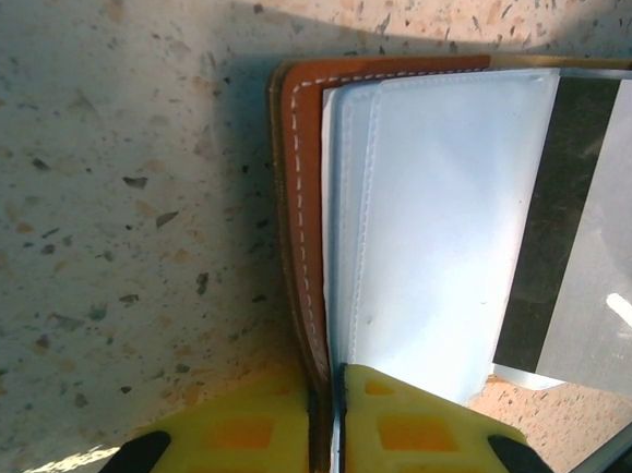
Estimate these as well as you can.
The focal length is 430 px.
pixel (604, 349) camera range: 11.6 cm
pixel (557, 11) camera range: 10.1 cm
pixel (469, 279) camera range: 10.7 cm
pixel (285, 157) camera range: 6.3 cm
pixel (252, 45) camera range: 6.5 cm
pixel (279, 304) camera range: 8.8 cm
